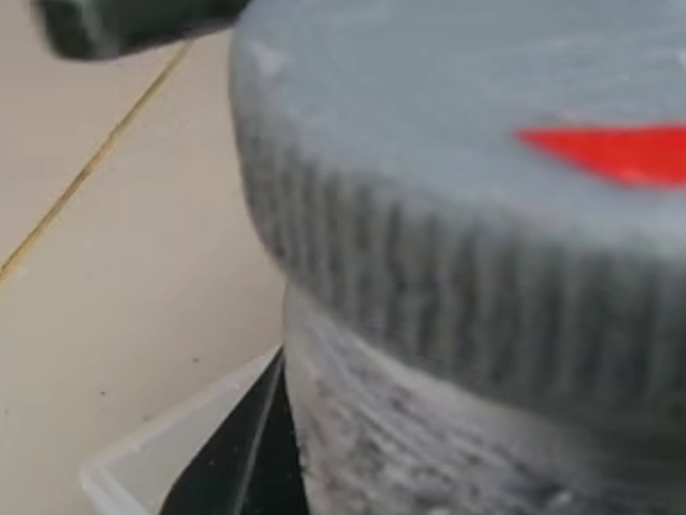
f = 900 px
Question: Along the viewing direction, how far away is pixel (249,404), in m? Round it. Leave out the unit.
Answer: 0.08

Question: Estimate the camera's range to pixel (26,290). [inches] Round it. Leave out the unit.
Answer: 16

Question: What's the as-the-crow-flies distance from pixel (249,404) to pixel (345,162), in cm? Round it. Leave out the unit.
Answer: 3

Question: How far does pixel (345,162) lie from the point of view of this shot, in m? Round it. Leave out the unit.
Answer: 0.05

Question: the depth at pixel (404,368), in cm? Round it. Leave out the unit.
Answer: 6

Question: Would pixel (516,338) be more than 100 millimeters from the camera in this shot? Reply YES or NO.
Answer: NO.

